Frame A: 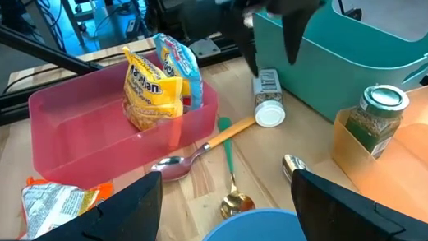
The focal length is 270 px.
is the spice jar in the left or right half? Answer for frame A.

right

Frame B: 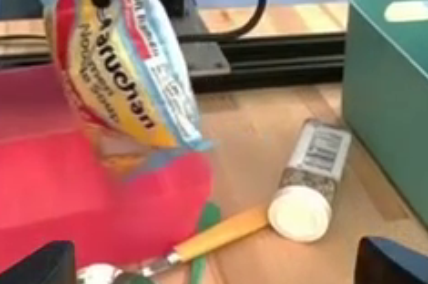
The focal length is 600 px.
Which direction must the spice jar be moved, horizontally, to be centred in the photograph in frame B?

left

